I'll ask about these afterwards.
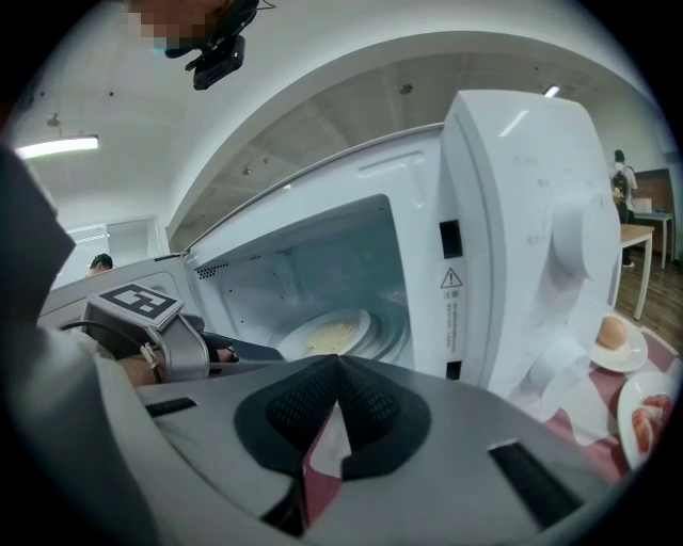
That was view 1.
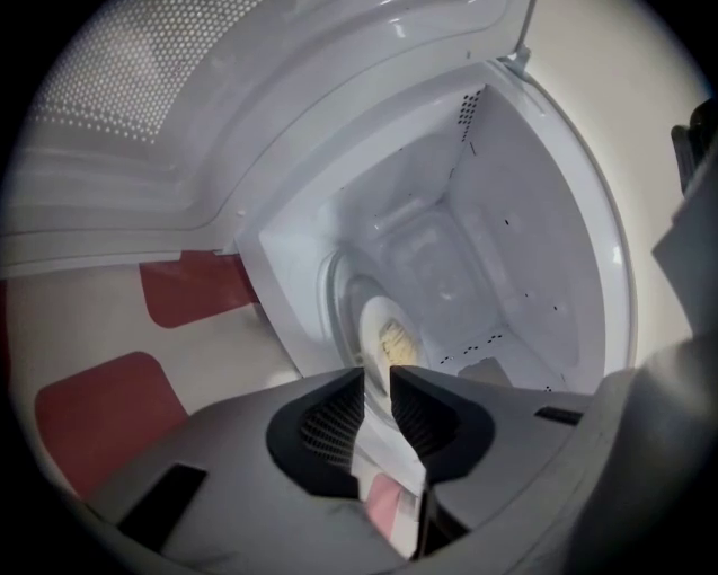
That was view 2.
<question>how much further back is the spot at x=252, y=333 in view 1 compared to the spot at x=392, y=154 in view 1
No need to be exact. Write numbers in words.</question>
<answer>Twenty centimetres.</answer>
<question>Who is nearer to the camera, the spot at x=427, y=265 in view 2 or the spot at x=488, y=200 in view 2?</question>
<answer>The spot at x=488, y=200 in view 2.</answer>
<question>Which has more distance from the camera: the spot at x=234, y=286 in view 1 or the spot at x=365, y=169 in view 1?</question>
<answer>The spot at x=234, y=286 in view 1.</answer>
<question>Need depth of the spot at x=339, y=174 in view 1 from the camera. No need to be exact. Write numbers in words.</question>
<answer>Ten centimetres.</answer>
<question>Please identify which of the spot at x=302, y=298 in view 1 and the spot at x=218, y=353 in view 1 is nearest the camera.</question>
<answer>The spot at x=218, y=353 in view 1.</answer>
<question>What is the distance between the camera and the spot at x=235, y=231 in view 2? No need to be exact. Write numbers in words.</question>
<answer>Ten centimetres.</answer>
